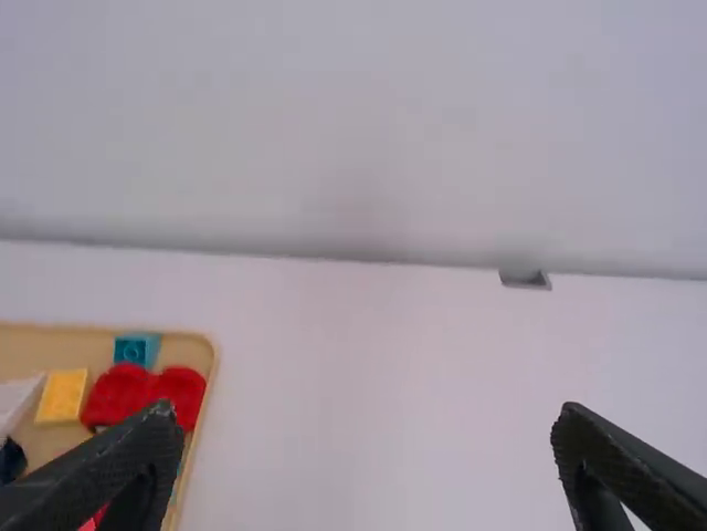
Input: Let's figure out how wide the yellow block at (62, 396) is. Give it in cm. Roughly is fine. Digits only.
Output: 4
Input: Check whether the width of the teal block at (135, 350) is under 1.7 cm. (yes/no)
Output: no
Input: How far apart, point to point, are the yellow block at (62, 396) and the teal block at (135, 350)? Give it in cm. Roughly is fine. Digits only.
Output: 7
